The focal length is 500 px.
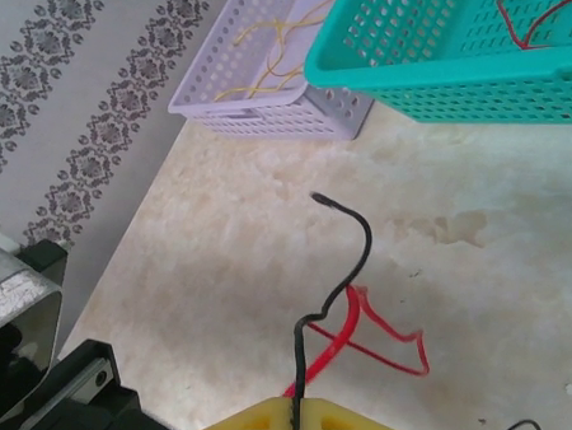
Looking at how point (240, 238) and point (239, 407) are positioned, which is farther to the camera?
point (240, 238)

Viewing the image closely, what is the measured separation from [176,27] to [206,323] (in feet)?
1.72

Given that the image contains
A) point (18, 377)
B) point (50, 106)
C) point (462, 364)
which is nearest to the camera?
point (18, 377)

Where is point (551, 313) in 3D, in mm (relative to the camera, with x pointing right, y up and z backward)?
(151, -56, -278)

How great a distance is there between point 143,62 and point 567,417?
2.398ft

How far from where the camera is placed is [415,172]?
0.40m

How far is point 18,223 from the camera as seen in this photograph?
697mm

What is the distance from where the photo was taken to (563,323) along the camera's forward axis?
271 mm

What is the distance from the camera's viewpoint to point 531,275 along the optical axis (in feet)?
0.97

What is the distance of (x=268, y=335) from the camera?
0.42 metres

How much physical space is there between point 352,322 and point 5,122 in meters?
0.57

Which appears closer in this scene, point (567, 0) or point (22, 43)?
point (567, 0)

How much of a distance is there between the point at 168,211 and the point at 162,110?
0.734 feet

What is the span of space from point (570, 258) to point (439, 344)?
9.3 centimetres

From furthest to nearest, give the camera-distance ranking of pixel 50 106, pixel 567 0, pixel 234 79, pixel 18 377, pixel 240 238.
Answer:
pixel 50 106
pixel 234 79
pixel 240 238
pixel 567 0
pixel 18 377

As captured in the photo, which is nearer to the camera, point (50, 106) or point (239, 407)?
point (239, 407)

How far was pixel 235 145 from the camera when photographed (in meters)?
0.62

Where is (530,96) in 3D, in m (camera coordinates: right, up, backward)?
(0.144, 0.070, -0.293)

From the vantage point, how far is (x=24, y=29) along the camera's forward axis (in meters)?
0.68

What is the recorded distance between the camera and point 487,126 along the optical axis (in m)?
0.37

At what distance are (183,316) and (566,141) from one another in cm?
38.5

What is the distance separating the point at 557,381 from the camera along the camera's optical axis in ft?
0.85

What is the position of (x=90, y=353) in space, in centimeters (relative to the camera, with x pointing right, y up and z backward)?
(-7.4, -5.2, -18.8)
